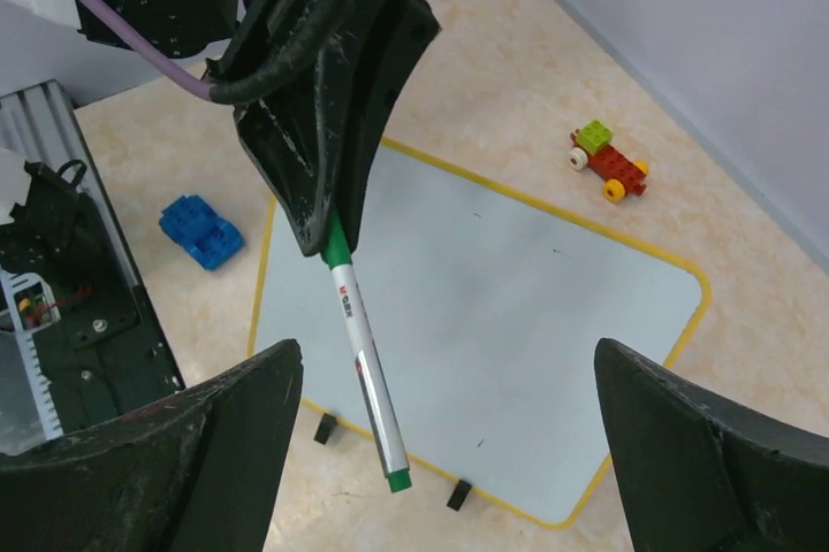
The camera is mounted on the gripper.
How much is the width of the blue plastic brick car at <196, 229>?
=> Roughly 5.6cm.
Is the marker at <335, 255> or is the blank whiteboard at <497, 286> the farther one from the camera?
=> The blank whiteboard is the more distant one.
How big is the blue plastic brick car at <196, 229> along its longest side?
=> I make the blue plastic brick car at <196, 229> about 9.2cm.
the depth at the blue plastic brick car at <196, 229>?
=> It's 56.3cm away.
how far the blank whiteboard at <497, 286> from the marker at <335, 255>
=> Roughly 18.6cm.
